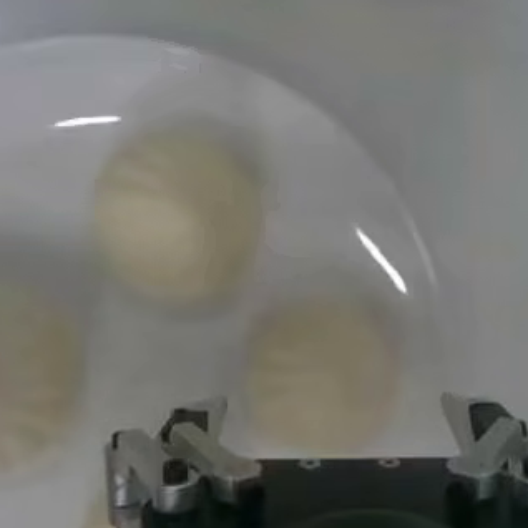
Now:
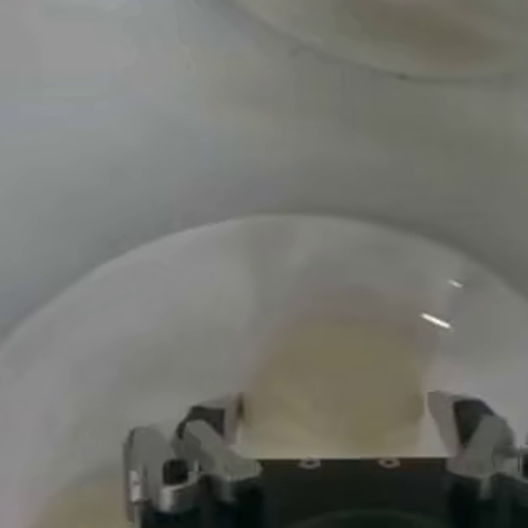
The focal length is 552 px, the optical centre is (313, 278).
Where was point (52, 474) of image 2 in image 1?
out of view
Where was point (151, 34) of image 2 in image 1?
out of view
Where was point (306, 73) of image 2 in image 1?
out of view
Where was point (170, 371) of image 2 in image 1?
[14, 182]
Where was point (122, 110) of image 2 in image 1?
out of view
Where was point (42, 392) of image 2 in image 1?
out of view
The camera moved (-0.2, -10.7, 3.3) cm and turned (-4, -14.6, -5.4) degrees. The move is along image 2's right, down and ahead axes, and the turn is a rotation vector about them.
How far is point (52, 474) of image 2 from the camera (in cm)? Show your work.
In image 1: out of view, so can't triangulate
Depth ≈ 22.2 cm
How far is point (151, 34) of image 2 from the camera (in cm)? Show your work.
In image 1: out of view, so can't triangulate
Depth ≈ 23.4 cm
